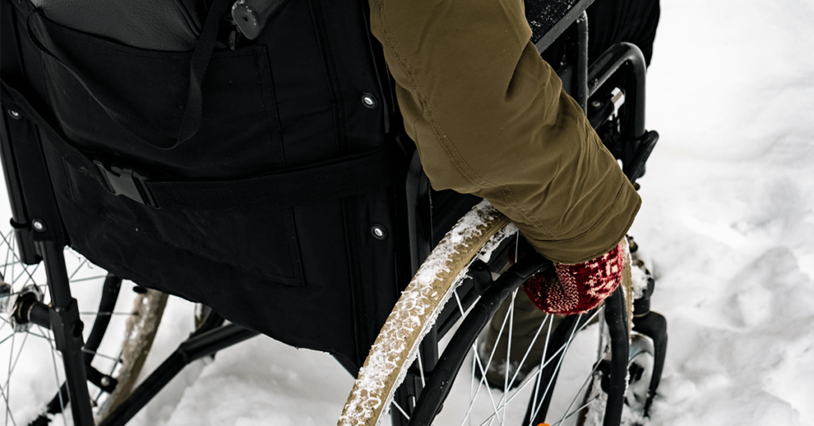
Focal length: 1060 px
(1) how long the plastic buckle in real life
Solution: 0.08 meters
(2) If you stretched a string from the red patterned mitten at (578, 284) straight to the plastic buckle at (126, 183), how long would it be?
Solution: 0.46 meters
